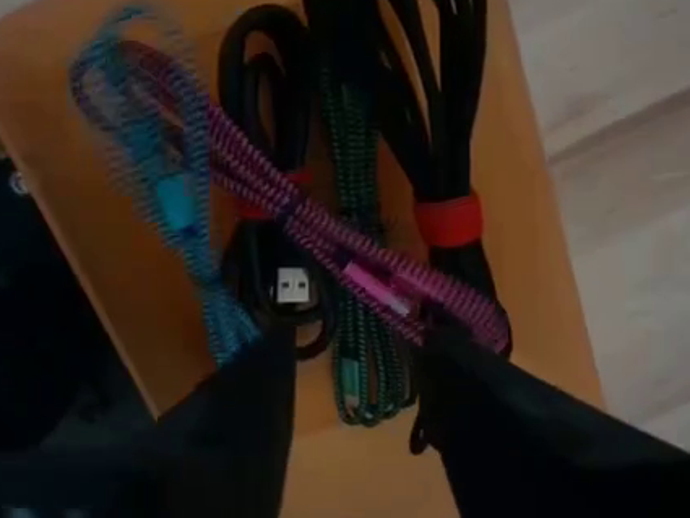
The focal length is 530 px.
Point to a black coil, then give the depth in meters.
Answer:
(265,142), 0.167 meters

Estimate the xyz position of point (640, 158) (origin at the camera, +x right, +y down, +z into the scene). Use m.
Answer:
(0.122, -0.042, 0.224)

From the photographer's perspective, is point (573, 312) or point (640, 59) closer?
point (640, 59)

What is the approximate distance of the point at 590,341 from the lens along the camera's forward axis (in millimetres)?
245

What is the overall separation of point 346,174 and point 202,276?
0.06 meters

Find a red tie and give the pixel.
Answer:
(450, 223)

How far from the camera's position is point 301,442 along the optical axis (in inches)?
9.26

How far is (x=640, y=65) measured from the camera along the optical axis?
0.21 meters

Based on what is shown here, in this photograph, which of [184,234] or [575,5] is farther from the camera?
[575,5]

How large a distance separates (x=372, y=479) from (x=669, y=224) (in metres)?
0.18

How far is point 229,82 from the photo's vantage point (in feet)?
0.52

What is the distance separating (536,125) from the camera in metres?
0.21

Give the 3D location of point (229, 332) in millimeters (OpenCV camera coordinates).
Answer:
(-41, 26, 183)

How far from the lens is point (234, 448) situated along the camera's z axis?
5.8 cm

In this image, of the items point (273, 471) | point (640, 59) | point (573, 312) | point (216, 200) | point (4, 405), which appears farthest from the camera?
point (573, 312)

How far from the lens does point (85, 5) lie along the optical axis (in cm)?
13.0

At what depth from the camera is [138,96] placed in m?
0.15

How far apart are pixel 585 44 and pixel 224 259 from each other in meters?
0.16

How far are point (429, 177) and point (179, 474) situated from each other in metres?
0.14
